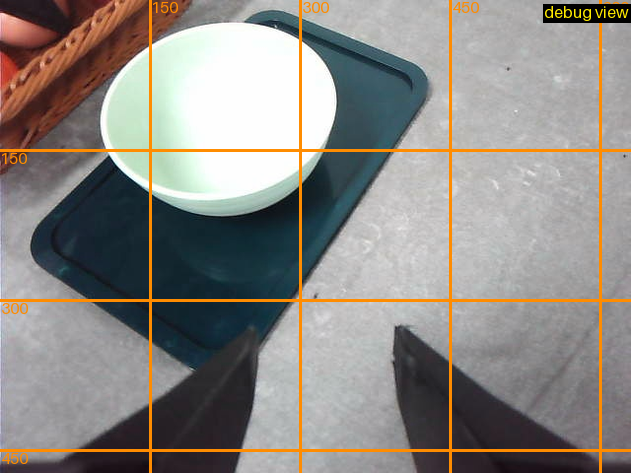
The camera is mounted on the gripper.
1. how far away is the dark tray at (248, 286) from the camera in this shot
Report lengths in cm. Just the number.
26.8
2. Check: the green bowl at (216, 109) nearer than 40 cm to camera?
yep
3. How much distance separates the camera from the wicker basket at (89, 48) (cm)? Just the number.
28.9
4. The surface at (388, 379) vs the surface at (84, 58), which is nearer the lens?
surface at (388, 379)
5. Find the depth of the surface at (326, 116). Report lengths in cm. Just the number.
26.0
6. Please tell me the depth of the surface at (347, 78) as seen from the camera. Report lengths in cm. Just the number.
34.6
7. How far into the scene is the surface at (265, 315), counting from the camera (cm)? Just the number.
25.5
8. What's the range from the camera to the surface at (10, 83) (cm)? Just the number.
24.2
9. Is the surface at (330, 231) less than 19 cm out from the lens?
nope
